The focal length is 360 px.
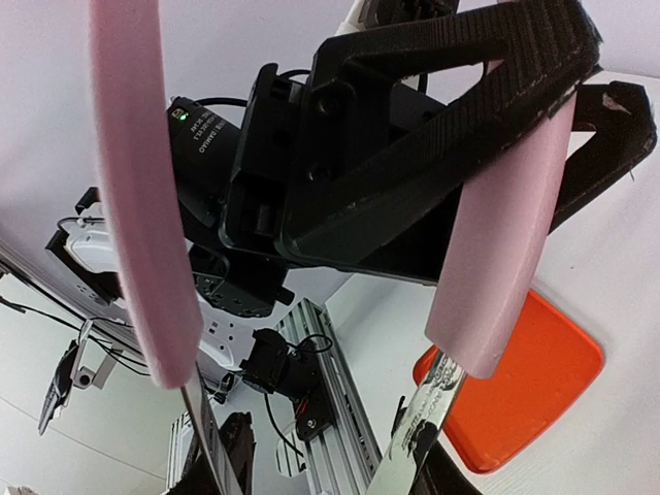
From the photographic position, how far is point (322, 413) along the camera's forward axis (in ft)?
1.647

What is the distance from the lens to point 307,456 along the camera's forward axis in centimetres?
47.2

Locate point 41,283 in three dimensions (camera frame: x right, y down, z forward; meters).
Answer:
(-0.558, 0.069, 0.550)

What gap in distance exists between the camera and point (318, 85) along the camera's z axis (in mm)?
89

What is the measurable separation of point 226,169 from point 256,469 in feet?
1.857

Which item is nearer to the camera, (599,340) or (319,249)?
(319,249)

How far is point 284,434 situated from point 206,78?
1.980 ft

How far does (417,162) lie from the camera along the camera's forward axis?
62mm

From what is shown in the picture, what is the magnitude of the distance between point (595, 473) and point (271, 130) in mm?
367

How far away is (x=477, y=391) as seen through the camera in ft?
1.169

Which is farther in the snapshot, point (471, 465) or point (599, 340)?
point (471, 465)

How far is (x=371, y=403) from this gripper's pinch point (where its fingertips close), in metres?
0.418

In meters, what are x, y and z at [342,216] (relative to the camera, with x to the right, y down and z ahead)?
(0.004, -0.007, 0.075)

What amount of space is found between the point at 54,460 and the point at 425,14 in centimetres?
147.3

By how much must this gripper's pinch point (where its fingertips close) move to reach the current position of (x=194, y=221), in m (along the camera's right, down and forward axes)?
(-0.076, -0.068, 0.109)

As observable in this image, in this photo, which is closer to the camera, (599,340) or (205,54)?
(599,340)

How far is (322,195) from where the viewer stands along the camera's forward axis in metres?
0.081

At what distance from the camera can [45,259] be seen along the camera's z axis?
1.845 ft

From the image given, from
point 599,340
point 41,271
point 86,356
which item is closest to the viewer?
point 599,340

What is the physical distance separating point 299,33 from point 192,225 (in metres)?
0.455

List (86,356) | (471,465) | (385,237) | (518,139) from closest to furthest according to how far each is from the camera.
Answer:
(518,139) < (385,237) < (471,465) < (86,356)

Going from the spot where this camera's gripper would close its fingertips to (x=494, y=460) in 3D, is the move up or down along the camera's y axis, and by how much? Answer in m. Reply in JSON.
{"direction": "down", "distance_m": 0.166}

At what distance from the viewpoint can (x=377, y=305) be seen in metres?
0.590

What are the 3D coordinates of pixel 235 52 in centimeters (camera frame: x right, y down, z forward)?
(-13.9, -31.6, 49.9)

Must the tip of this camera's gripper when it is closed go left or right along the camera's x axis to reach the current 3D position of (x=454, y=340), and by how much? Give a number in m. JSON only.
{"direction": "right", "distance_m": 0.029}

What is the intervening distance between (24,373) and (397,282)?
92.1 cm

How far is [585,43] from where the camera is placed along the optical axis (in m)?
0.037
